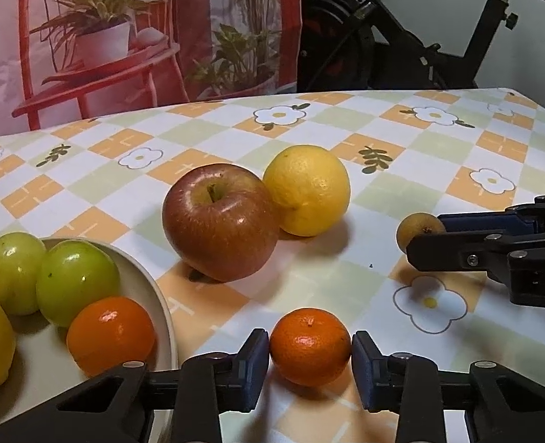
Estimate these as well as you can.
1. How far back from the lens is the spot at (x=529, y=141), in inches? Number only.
14.2
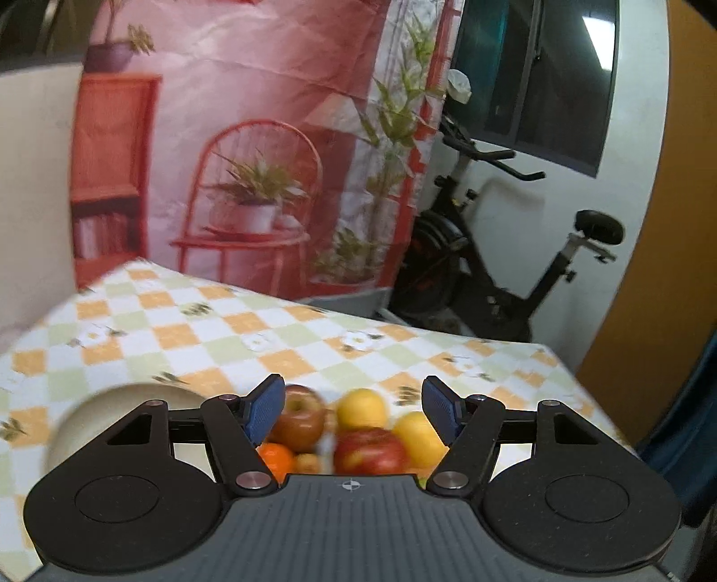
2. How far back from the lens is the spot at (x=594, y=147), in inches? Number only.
43.0
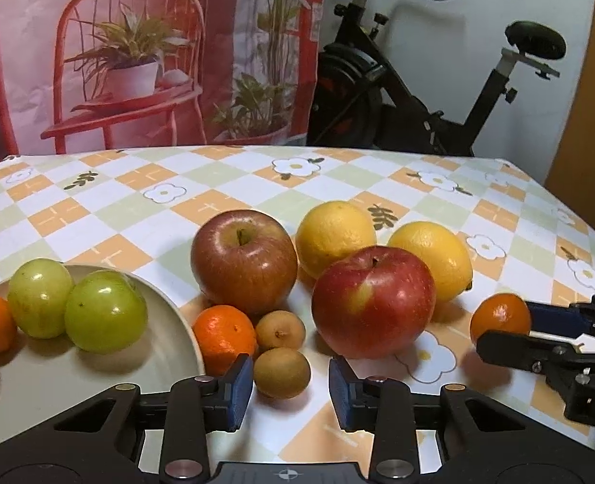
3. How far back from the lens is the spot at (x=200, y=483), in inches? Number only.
2.1
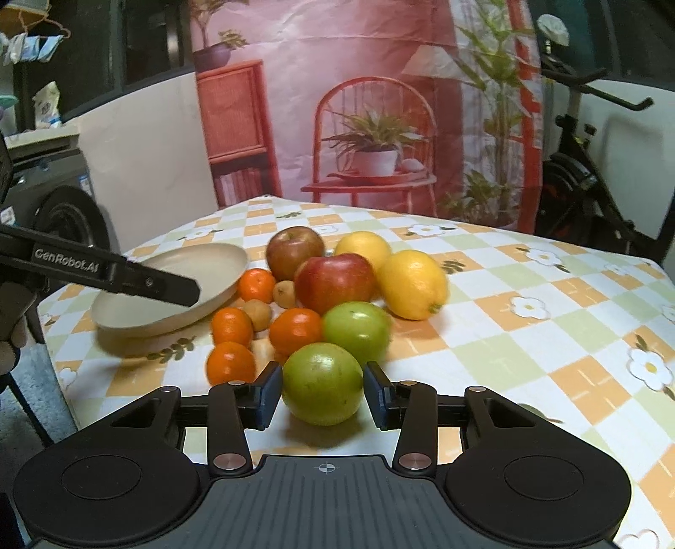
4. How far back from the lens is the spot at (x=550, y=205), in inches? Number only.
41.1
